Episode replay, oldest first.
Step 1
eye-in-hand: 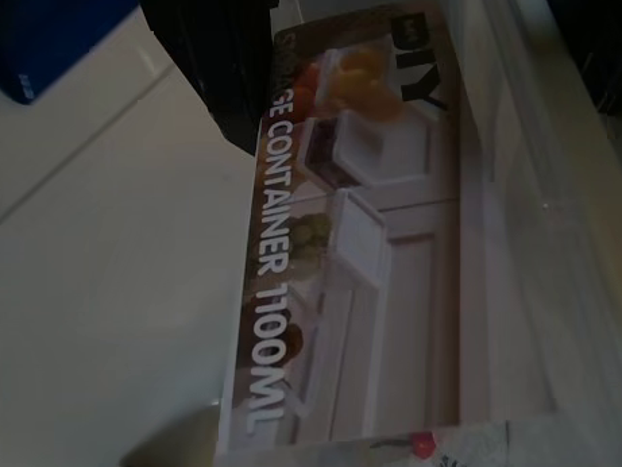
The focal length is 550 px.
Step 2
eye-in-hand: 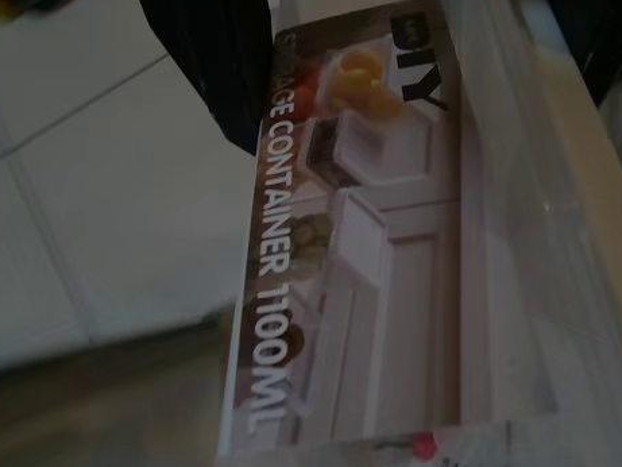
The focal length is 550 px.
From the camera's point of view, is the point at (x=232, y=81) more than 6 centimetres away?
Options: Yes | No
Yes
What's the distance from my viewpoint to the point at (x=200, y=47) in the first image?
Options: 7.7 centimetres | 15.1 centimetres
7.7 centimetres
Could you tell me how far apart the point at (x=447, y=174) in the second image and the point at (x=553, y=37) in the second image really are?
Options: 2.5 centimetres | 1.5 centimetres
2.5 centimetres
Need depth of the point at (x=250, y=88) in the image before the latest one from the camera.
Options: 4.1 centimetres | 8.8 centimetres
8.8 centimetres
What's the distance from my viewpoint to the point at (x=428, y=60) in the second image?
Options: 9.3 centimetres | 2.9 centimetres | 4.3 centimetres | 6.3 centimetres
9.3 centimetres
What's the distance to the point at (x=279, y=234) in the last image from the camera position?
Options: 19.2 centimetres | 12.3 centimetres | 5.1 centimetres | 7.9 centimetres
7.9 centimetres
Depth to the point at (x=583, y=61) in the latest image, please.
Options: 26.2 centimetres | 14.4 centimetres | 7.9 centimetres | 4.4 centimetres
7.9 centimetres
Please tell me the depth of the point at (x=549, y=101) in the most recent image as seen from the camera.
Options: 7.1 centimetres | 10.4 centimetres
7.1 centimetres
